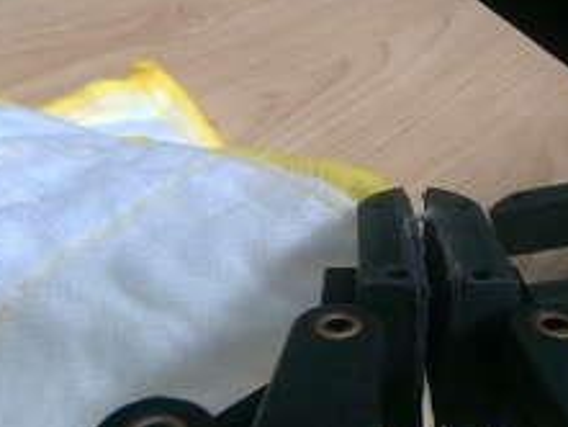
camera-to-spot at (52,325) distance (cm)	15.6
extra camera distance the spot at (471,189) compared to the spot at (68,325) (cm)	7.8
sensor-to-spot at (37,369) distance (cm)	15.1
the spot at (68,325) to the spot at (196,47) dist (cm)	13.8
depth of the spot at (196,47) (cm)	24.9
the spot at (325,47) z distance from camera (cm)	27.2
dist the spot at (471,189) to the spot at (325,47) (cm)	10.0
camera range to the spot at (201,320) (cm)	16.3
